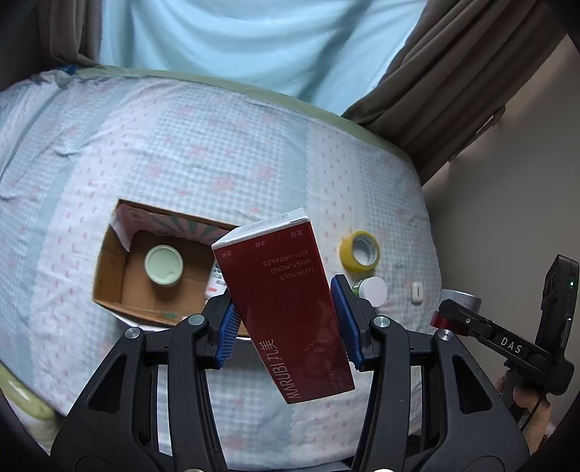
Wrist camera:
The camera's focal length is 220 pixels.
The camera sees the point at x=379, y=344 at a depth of 6.6 cm.
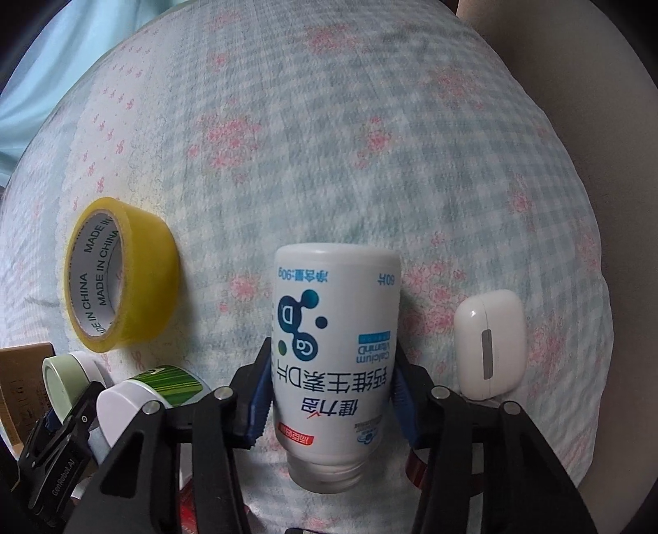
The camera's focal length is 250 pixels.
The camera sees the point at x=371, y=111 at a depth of 12.7 cm.
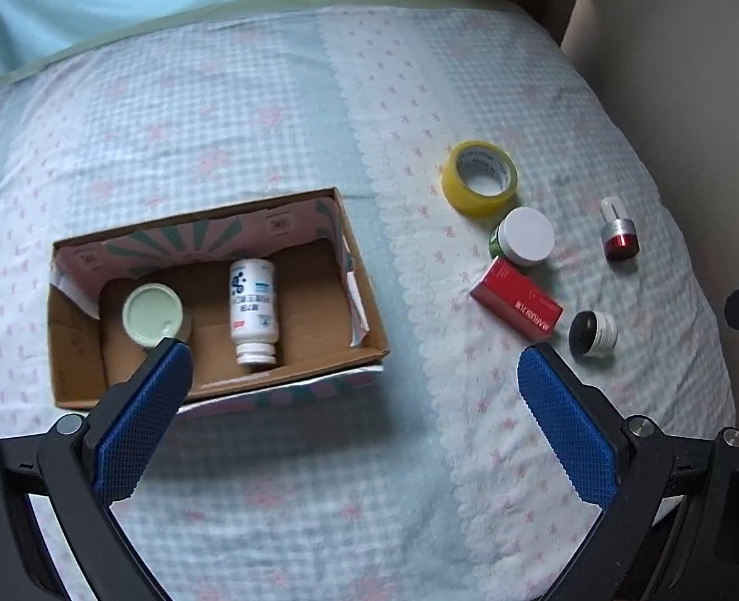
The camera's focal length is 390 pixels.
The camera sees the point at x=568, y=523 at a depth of 36.1 cm.
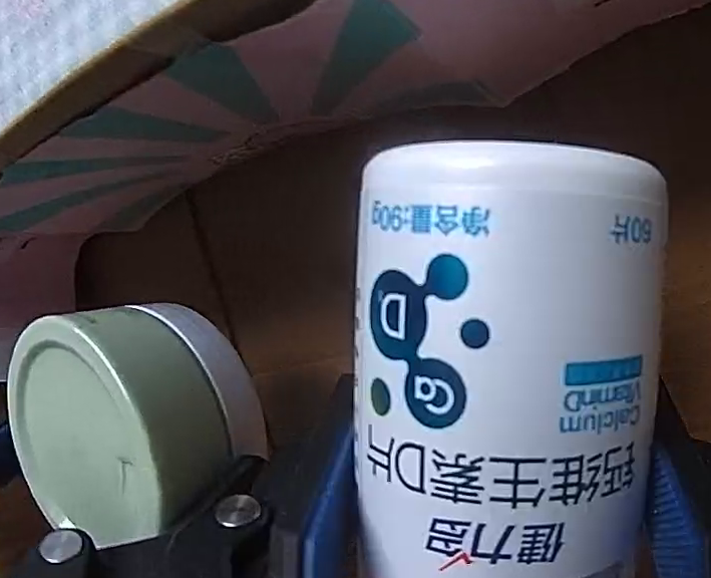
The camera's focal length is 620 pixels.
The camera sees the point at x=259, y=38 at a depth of 10.2 cm.
